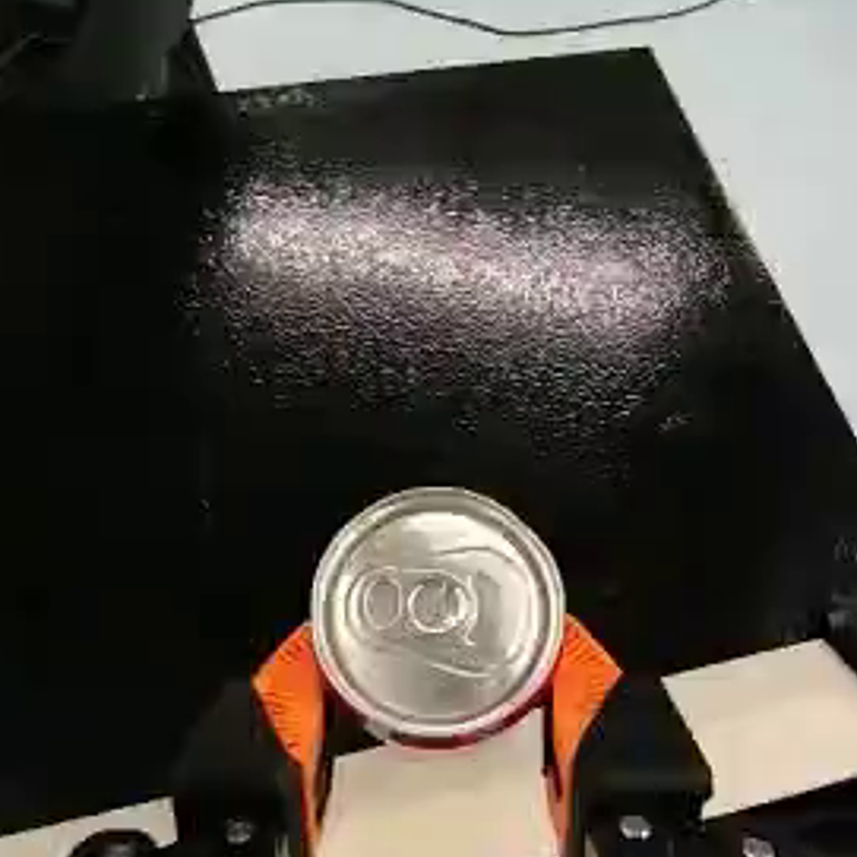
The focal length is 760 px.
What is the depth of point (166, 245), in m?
0.355
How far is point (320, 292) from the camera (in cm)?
34.8
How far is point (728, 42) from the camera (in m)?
1.724
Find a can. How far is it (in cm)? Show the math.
Pixel: (441, 618)
Edge pixels: (346, 526), (529, 709)
Span in pixels = √((529 - 346)² + (709 - 526)²) = 259 px
Actual span ≈ 5.8 cm
Depth = focal length × actual span / span in pixels = 760 × 5.8 / 259 = 17.0 cm
